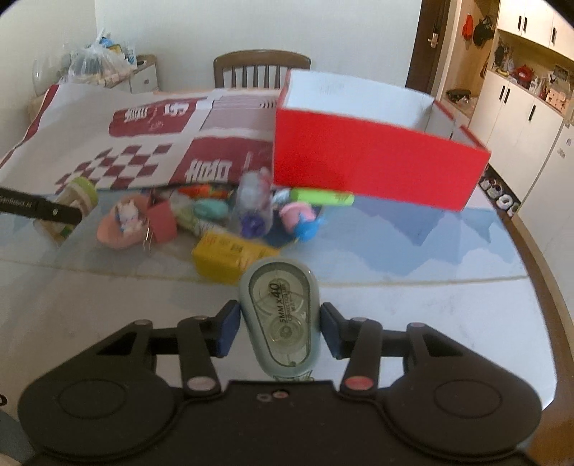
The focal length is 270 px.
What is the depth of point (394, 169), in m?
0.296
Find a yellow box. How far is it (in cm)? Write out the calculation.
Location: (222, 256)
Edge pixels: (225, 283), (240, 237)
Apparent size = sqrt((240 - 225)^2 + (283 - 237)^2) = 48 px
Actual size ≈ 4.3 cm
Depth = focal length * actual size / apparent size = 270 * 4.3 / 48 = 24.2 cm
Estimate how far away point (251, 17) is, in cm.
89.9
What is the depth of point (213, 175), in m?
0.335
